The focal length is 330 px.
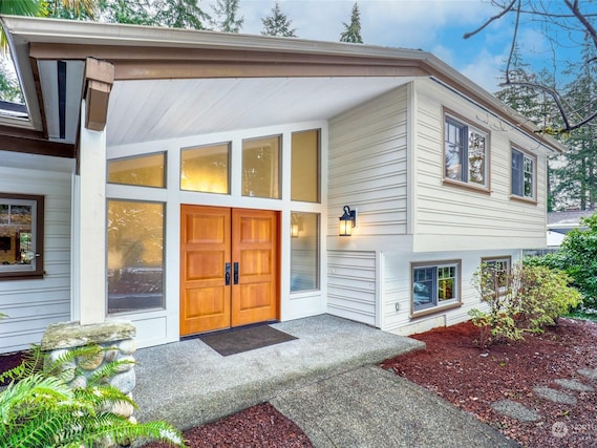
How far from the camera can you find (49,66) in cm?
240

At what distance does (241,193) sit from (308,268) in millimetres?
1809

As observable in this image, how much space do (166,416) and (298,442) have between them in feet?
3.54

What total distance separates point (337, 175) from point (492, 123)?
3.28 metres

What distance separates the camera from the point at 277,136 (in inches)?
212

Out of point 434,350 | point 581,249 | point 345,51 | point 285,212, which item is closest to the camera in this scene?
point 345,51

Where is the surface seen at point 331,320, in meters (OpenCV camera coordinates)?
(0.53, 1.59, 5.37)

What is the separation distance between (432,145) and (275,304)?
11.5 ft

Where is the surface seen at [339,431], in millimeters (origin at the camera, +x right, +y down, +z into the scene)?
(335, 1709, 2683)

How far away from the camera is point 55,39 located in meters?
2.12

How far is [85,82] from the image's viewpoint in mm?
2360

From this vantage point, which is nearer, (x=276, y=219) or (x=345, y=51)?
(x=345, y=51)

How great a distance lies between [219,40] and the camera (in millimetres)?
2717

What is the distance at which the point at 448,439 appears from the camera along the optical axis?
263 centimetres

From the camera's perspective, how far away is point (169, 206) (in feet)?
13.9

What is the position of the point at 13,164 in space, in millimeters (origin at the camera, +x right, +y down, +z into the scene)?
(-3660, -767, 4117)

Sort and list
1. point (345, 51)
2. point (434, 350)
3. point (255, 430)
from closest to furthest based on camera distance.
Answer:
point (255, 430)
point (345, 51)
point (434, 350)

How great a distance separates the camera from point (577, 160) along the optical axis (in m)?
18.0

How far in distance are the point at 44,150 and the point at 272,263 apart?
346cm

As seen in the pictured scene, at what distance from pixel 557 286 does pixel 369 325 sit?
3.08 m

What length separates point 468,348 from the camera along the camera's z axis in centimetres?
478

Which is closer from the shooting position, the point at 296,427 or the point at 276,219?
the point at 296,427

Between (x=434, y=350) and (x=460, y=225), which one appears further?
(x=460, y=225)
